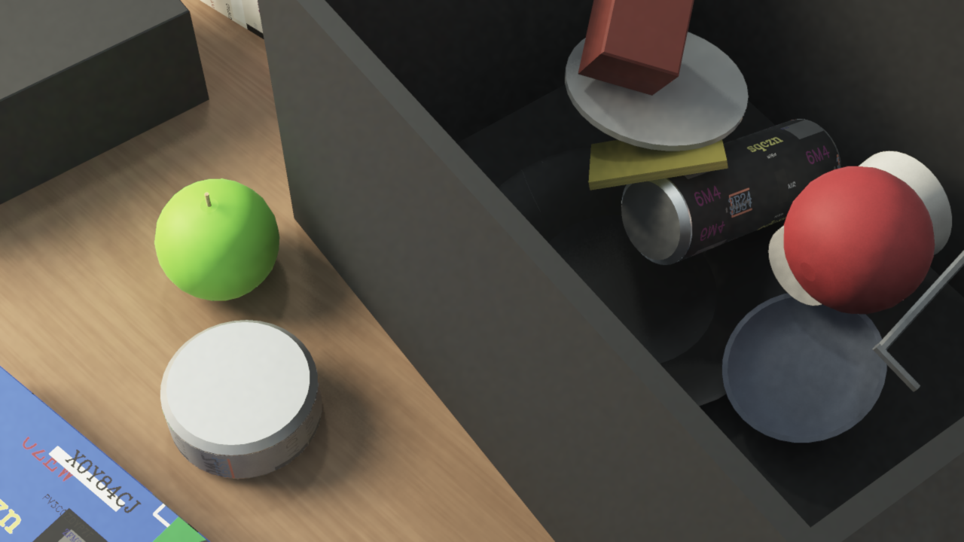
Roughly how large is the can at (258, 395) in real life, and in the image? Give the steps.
True size ≈ 8.4 cm
Endpoints: (164, 417), (319, 381)
Size in pixels = sqrt((319 - 164)^2 + (417 - 381)^2) = 159 px
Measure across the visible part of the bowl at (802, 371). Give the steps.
True size ≈ 8.6 cm
Endpoints: (724, 350), (880, 393)
Size in pixels = sqrt((880 - 724)^2 + (393 - 350)^2) = 162 px
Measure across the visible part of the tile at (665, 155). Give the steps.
True size ≈ 7.3 cm
Endpoints: (590, 167), (723, 146)
Size in pixels = sqrt((723 - 590)^2 + (167 - 146)^2) = 135 px
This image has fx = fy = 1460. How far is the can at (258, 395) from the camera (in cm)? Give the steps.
Depth = focal length * true size / size in pixels = 1460 * 8.4 / 159 = 77.1 cm
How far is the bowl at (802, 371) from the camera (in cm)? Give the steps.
Depth = focal length * true size / size in pixels = 1460 * 8.6 / 162 = 77.5 cm
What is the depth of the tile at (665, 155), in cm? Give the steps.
Depth = focal length * true size / size in pixels = 1460 * 7.3 / 135 = 78.9 cm
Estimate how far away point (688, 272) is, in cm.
86.7
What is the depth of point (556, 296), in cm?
60.7
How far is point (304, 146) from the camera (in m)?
0.81
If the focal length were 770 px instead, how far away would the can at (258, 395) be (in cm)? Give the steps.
Depth = focal length * true size / size in pixels = 770 * 8.4 / 159 = 40.7 cm
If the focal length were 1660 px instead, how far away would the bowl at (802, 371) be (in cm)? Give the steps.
Depth = focal length * true size / size in pixels = 1660 * 8.6 / 162 = 88.1 cm
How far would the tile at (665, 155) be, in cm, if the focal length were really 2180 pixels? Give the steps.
Depth = focal length * true size / size in pixels = 2180 * 7.3 / 135 = 117.9 cm
